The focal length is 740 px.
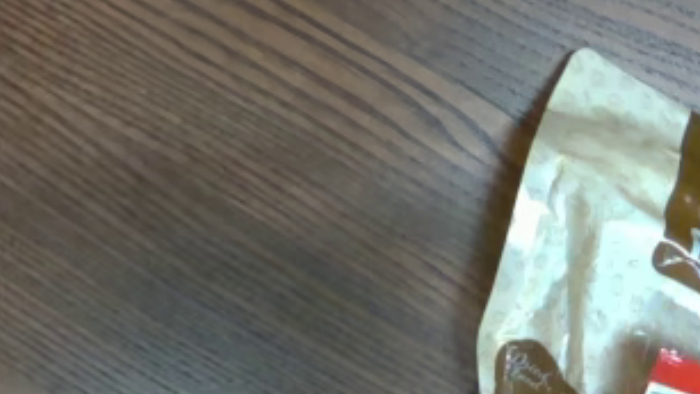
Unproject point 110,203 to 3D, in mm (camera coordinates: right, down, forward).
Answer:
(-80, 2, 250)

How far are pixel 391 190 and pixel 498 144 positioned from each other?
0.125ft

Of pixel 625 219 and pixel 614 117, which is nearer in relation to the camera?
pixel 625 219

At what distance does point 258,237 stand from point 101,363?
0.070 meters

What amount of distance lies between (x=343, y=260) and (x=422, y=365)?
45mm

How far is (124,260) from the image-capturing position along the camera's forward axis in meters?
0.251

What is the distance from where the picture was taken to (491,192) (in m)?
0.243

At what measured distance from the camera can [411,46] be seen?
241mm

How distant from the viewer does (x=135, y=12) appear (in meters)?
0.244

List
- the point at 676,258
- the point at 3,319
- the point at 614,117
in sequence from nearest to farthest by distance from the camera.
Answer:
the point at 676,258, the point at 614,117, the point at 3,319

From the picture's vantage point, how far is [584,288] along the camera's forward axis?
211 millimetres

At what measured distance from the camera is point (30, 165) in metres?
0.250

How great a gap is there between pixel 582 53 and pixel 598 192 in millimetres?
51

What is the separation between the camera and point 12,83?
9.76 inches

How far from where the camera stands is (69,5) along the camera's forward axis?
245 mm

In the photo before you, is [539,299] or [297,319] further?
[297,319]

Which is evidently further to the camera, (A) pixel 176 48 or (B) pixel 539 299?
(A) pixel 176 48

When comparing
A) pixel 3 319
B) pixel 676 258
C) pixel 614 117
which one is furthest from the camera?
pixel 3 319

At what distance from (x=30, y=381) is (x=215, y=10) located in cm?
14.1

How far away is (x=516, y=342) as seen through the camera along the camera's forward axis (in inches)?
8.87

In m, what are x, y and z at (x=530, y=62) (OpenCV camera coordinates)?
(0.059, -0.044, 0.240)

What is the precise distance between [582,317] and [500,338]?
28 millimetres

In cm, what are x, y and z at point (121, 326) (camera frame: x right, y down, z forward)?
(-7.7, 4.4, 25.3)
